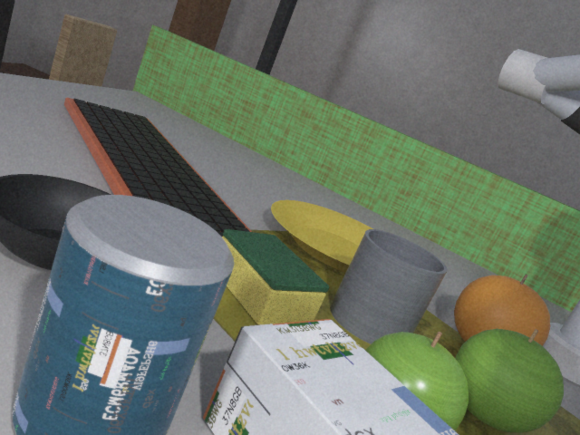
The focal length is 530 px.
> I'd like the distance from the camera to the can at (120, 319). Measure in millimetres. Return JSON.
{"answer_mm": 200}
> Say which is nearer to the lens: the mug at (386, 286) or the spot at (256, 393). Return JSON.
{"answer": "spot at (256, 393)"}
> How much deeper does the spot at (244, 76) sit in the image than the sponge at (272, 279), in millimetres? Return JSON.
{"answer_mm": 594}
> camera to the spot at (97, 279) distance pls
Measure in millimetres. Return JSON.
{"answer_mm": 197}
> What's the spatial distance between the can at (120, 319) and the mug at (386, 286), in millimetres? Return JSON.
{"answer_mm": 283}
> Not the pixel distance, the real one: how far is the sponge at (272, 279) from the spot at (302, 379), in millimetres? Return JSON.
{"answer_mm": 153}
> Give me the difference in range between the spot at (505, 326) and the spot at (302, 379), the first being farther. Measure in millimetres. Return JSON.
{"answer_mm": 237}
